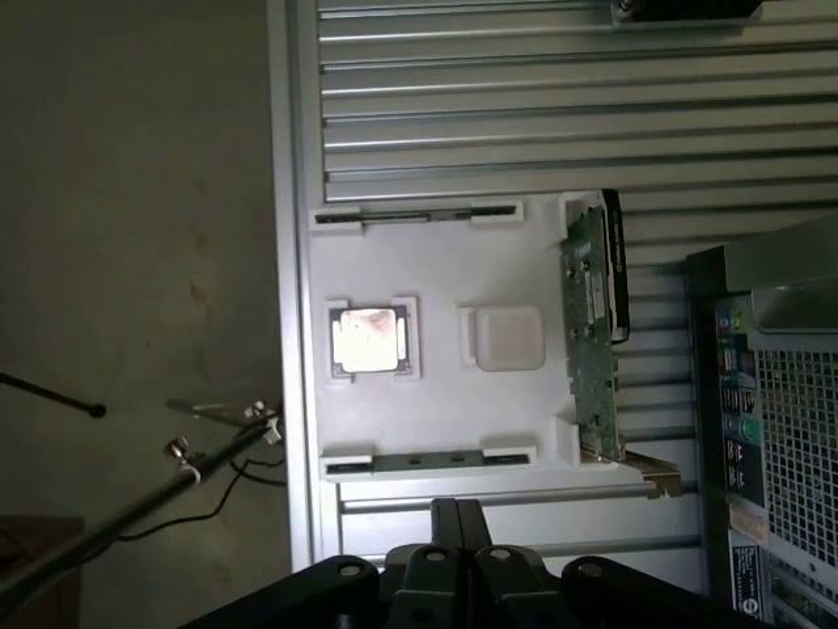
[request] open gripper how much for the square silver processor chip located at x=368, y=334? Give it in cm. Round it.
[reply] 5 centimetres, roughly.
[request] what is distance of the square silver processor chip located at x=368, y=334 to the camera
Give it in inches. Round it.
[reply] Looks like 14 inches.
